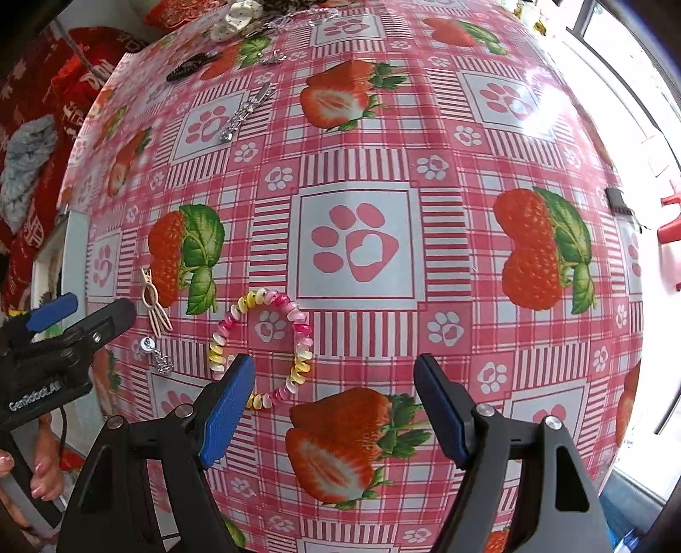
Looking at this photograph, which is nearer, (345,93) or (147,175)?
(345,93)

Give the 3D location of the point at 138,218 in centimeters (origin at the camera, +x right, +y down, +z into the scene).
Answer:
(-17.8, -6.6, 18.4)

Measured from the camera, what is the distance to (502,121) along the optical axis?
13.1cm

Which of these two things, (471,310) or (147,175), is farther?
(147,175)

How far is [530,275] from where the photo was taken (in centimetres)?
12.1

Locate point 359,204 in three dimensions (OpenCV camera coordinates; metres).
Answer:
(0.015, -0.049, 0.144)

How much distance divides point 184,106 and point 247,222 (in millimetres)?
186

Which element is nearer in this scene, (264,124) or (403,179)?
(403,179)

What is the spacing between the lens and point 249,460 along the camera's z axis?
5.64 inches

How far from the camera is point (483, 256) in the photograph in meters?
0.128

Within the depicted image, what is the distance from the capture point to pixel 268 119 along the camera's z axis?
0.166 meters

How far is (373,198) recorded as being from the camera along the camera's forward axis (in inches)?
5.62

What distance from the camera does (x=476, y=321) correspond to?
12.6 centimetres

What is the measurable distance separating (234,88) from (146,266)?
18.2cm

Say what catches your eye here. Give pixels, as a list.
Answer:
- pink-and-yellow coil bracelet (260, 345)

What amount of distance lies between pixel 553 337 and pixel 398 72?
8.67 inches

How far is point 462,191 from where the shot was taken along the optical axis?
133 millimetres

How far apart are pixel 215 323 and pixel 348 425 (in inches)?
4.02
